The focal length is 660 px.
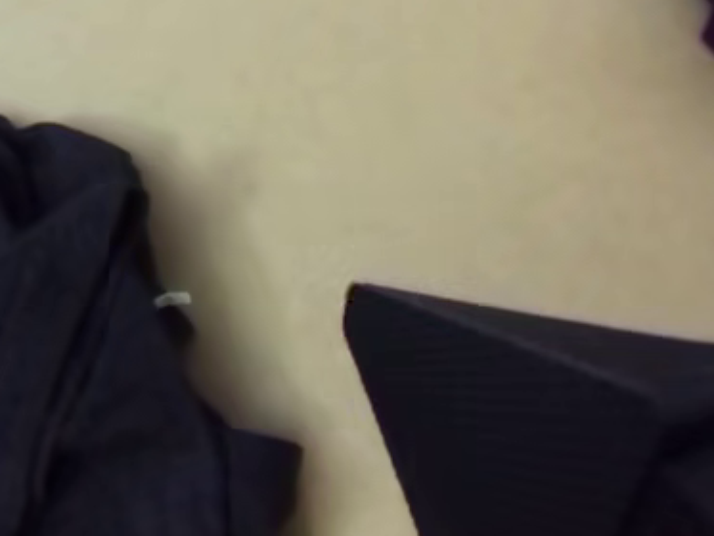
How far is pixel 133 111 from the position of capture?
30.6cm

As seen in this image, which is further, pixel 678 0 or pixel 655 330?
pixel 678 0

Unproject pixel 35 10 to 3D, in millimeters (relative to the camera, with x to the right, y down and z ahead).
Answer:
(-188, -151, 334)

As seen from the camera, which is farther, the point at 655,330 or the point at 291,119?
the point at 291,119

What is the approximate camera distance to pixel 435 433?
0.090 meters

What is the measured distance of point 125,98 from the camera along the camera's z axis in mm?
308

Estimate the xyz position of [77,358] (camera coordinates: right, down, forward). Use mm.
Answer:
(-112, 41, 254)

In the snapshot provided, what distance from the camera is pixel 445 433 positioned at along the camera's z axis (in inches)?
3.48

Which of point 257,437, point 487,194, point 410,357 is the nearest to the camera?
point 410,357

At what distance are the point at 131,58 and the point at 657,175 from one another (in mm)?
263

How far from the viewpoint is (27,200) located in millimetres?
285

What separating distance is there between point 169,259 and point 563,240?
170 millimetres

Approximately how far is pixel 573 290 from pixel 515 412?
0.195m

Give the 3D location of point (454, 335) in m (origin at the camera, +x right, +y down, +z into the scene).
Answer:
(0.013, 0.009, 0.084)

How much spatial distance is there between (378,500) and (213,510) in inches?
2.47

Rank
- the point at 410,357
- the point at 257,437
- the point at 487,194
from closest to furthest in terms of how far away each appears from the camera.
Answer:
the point at 410,357
the point at 257,437
the point at 487,194

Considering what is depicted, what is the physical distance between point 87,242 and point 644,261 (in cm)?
23.1

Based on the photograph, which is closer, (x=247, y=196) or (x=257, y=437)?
(x=257, y=437)

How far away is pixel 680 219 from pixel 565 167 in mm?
56

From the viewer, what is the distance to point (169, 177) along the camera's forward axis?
0.294 meters

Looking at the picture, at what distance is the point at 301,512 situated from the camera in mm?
252

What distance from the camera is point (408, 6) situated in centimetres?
29.5

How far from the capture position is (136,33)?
0.317m
